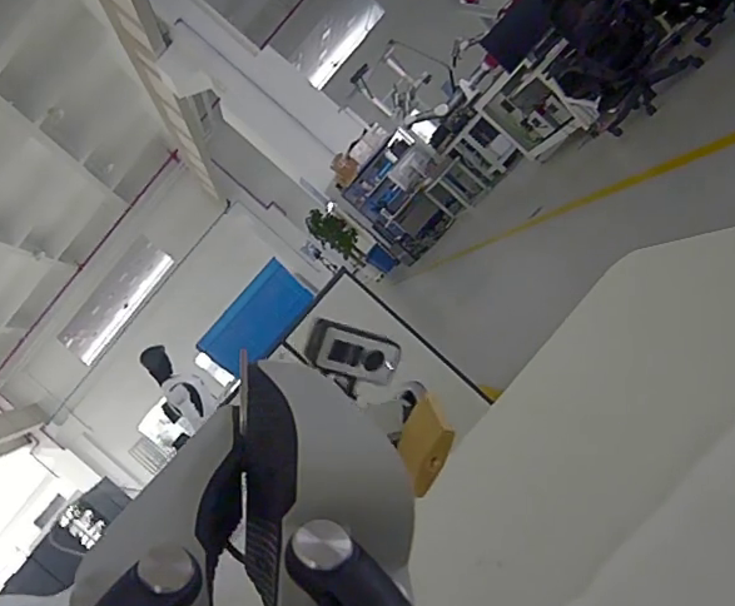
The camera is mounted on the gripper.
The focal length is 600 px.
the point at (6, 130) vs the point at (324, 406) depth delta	4.52 m
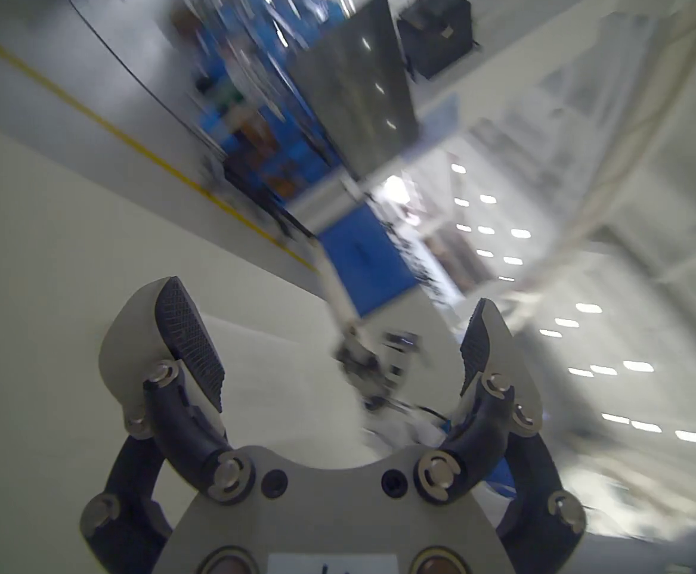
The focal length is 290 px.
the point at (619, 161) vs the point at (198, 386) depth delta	3.65 m
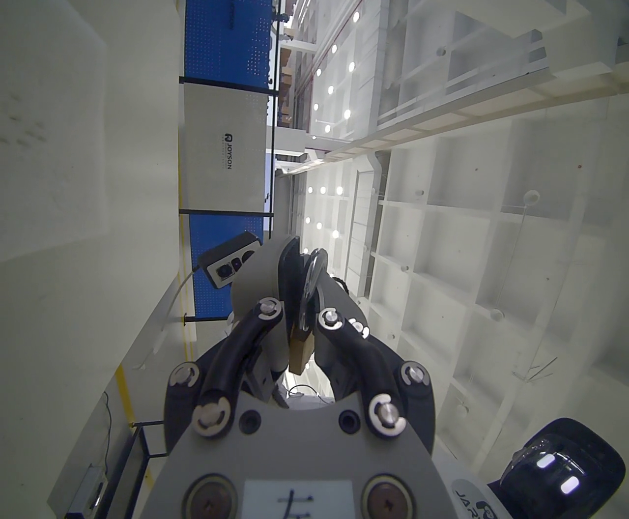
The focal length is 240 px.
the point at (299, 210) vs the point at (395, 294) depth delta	2.36 m
